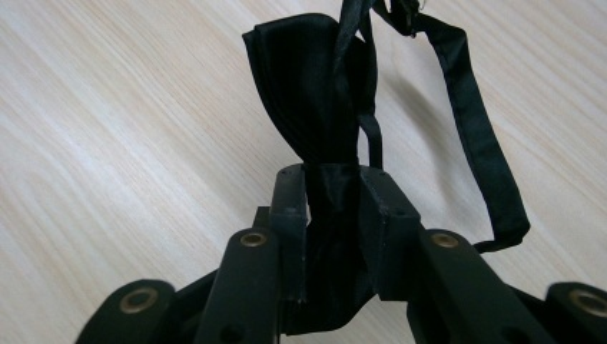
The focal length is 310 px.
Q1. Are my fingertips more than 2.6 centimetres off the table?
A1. Yes.

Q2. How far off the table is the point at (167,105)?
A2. 0.0 centimetres.

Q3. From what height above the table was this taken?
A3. 15.9 centimetres.

